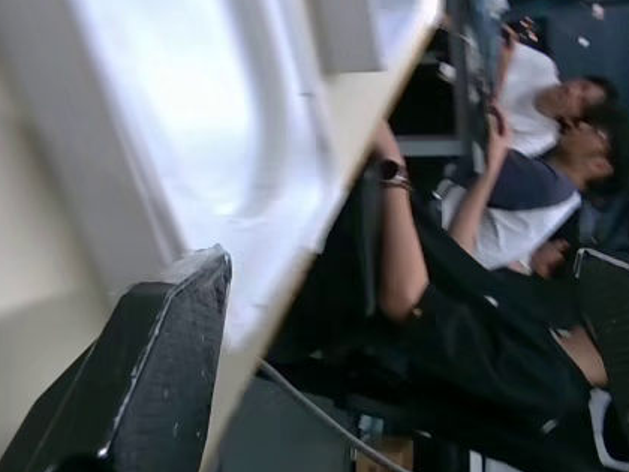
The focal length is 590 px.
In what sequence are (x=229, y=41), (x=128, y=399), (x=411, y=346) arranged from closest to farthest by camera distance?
(x=128, y=399) < (x=229, y=41) < (x=411, y=346)

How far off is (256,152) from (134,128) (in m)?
0.077

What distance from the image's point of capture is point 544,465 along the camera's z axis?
934 mm

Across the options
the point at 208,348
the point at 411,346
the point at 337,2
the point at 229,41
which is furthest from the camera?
the point at 411,346

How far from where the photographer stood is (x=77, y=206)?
12.4 cm

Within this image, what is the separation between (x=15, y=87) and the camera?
0.365 ft

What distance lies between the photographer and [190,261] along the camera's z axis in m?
0.097

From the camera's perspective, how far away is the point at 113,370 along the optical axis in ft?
0.212

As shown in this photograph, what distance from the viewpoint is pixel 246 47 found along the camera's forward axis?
0.189m

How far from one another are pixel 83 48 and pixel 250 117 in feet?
0.272

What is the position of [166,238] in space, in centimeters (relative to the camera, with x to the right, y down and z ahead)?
(-3.3, 0.1, 13.4)

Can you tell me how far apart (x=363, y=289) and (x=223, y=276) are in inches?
32.20

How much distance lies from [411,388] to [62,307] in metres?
0.896

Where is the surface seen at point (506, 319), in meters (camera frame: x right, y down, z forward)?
(0.306, 0.133, 0.929)

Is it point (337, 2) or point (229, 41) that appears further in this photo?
point (337, 2)

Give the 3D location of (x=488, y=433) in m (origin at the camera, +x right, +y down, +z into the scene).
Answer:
(0.282, 0.320, 0.947)

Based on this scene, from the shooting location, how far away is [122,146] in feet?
0.406

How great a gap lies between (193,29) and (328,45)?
0.357 ft

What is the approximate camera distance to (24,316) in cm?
11.7

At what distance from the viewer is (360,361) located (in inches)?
37.38

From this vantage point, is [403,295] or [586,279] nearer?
[586,279]

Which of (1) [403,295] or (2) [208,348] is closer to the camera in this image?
(2) [208,348]

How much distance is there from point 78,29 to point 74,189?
0.031 meters
